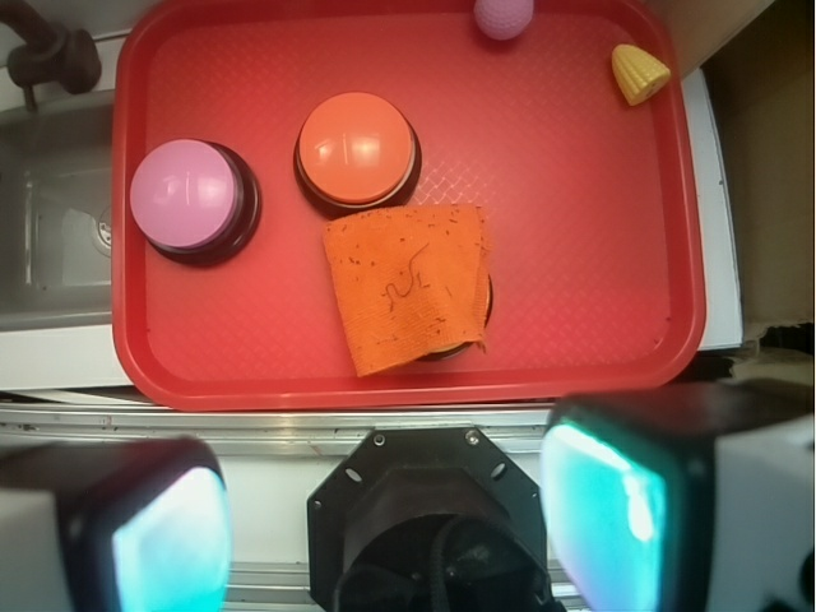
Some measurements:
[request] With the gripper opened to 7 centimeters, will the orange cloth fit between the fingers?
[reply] nope
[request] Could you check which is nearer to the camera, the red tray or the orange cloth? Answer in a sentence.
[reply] The orange cloth is closer.
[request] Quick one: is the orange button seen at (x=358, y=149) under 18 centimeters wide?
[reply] yep
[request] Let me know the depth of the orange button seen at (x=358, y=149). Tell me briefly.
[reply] 26.2 centimeters from the camera.
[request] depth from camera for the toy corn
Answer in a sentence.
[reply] Its depth is about 28.5 centimeters.
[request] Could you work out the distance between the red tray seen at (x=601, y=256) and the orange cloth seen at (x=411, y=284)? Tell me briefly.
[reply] Just about 15.6 centimeters.
